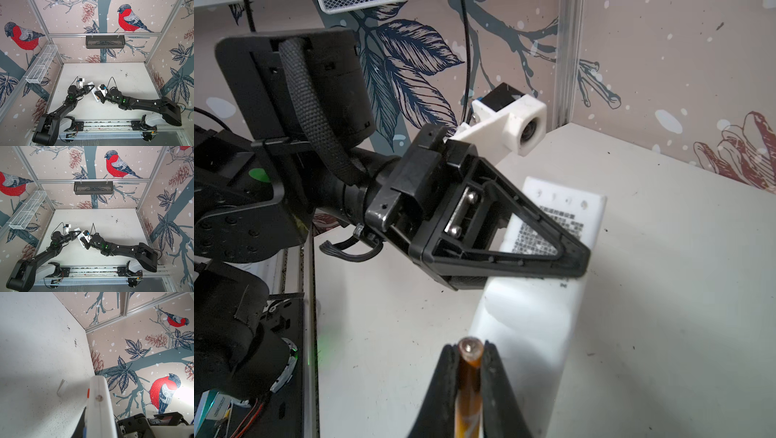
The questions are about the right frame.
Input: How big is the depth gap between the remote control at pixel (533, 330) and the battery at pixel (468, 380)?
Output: 34 millimeters
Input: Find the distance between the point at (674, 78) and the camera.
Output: 509 millimeters
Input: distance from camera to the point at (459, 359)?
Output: 86 millimeters
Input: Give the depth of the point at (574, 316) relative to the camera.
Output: 123 millimeters
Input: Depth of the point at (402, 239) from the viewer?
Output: 135 millimeters
